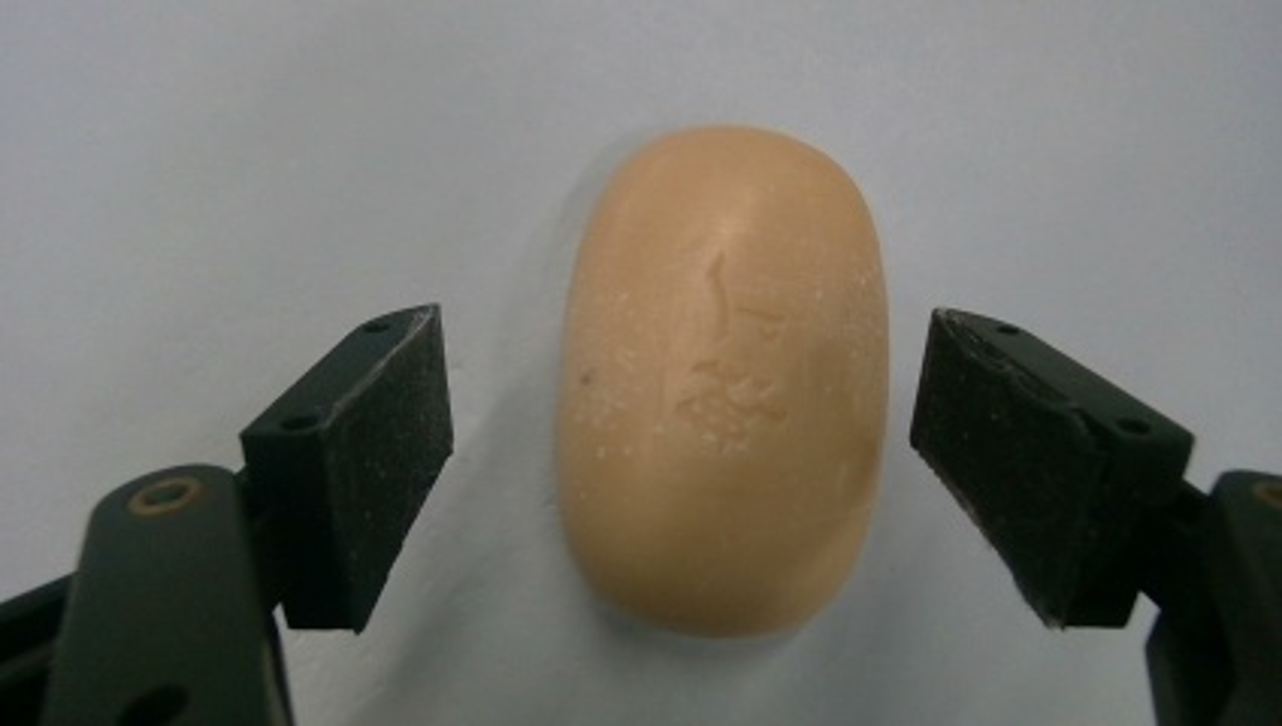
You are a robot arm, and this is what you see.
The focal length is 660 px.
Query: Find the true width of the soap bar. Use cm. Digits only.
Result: 5.5
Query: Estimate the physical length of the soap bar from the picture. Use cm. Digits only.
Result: 8.9
